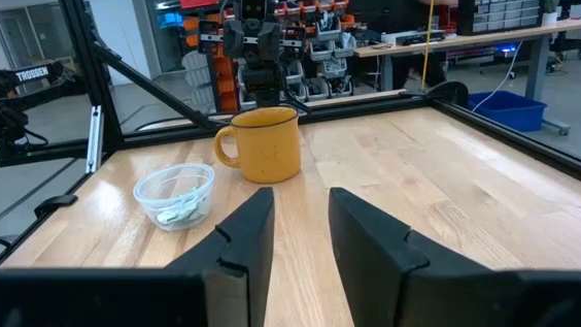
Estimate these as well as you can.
The z-distance from the camera to the mug is 47.0 centimetres.
The mug is roughly 13.8 centimetres across.
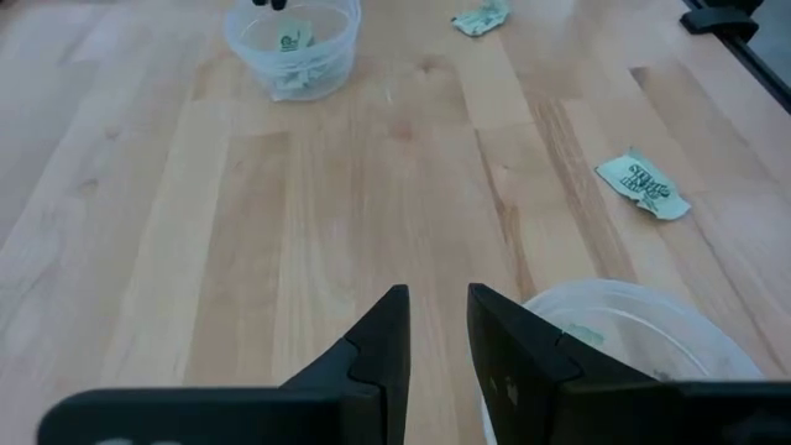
The z-distance from the camera to the pale green sachet seen at (x=630, y=173) is 26.4 centimetres.
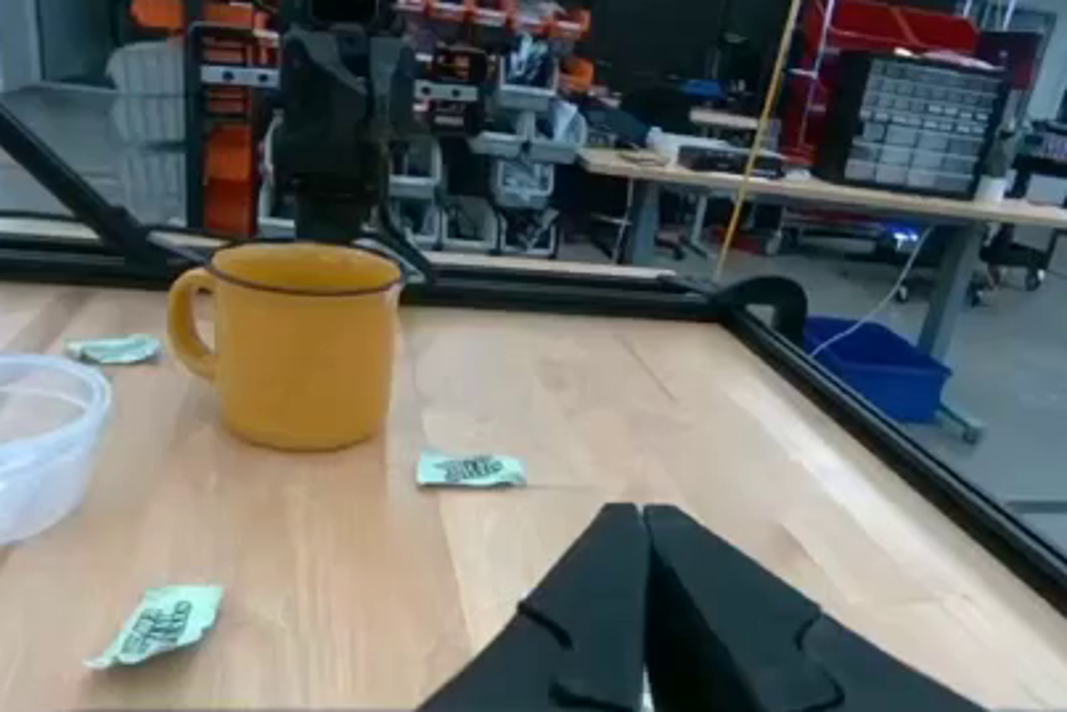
The z-distance from the camera to the cup is 45.9 centimetres.
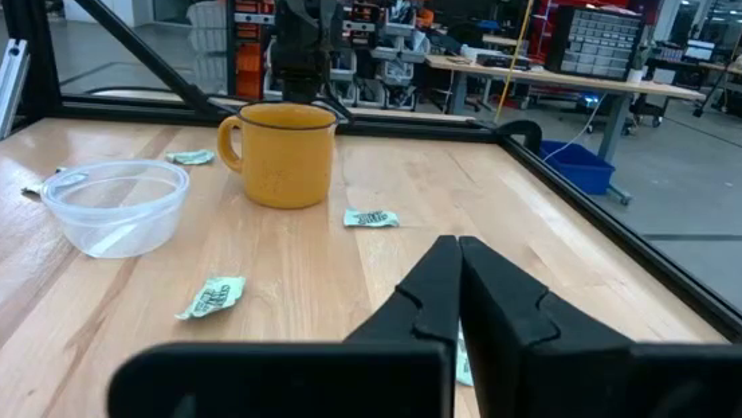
The z-distance from the camera to the cup seen at (x=283, y=163) is 45.8 centimetres.
